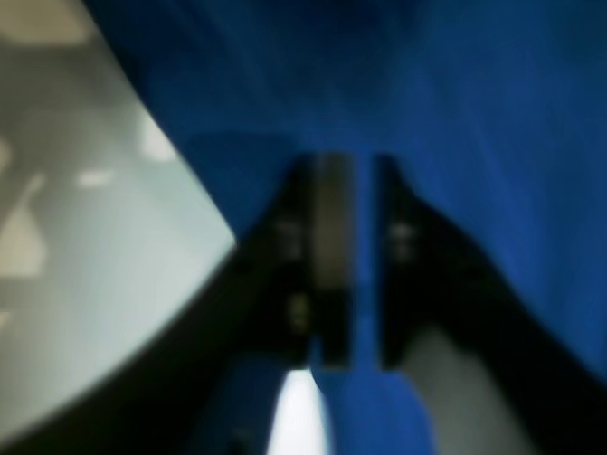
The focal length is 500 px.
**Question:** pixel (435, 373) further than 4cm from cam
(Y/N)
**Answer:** Y

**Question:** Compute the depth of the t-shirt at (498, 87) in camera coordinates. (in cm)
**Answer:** Relative to the camera, the t-shirt at (498, 87) sits at a depth of 15.8cm.

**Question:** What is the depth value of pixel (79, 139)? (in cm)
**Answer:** Pixel (79, 139) appears at a camera distance of 16.9cm.

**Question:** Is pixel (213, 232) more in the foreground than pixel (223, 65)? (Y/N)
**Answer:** N

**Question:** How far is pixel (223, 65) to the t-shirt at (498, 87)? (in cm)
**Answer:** Taking depth into account, pixel (223, 65) and the t-shirt at (498, 87) are 8.8cm apart.

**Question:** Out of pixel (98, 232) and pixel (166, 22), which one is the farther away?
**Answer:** Of the two, pixel (98, 232) and pixel (166, 22), the farther is pixel (98, 232).

